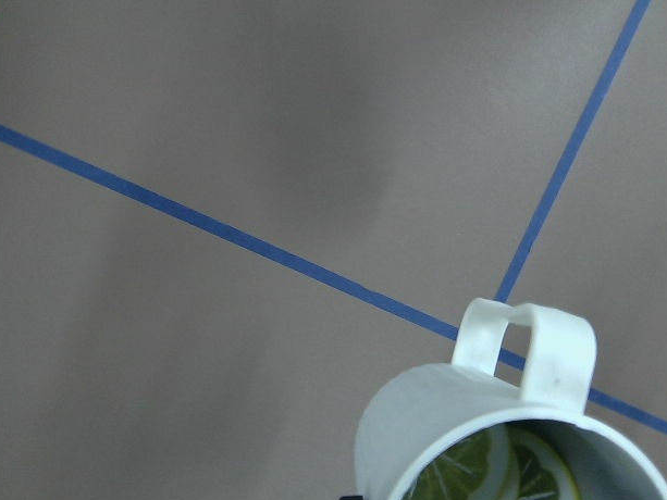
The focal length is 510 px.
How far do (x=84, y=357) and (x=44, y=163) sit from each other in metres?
0.134

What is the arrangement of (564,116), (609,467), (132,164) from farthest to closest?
(564,116), (132,164), (609,467)

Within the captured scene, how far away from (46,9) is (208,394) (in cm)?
27.6

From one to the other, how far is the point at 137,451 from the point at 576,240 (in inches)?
14.06

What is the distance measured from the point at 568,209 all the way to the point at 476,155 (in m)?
0.082

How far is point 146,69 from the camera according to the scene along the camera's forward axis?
33.2 centimetres

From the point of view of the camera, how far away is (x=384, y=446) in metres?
0.160

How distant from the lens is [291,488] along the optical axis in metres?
0.379

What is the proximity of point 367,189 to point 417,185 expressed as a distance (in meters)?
0.036

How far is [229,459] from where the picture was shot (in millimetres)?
371

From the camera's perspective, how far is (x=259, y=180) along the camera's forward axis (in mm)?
349

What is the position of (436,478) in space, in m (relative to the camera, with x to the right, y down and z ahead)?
(0.032, 0.071, 0.156)

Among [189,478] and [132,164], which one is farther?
[189,478]

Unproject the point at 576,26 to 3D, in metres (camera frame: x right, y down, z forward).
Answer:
(0.172, -0.158, 0.359)

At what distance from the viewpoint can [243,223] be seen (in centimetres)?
35.1

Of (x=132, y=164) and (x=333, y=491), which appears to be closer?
(x=132, y=164)

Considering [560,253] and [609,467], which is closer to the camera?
[609,467]

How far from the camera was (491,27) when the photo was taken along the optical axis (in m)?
0.352

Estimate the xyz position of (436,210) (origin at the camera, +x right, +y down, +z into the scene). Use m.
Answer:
(0.074, -0.029, 0.364)

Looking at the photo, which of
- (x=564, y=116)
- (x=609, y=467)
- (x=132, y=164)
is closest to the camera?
(x=609, y=467)

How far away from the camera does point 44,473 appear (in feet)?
1.174

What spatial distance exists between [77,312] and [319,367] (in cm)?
17.2

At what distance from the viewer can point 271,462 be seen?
14.75 inches
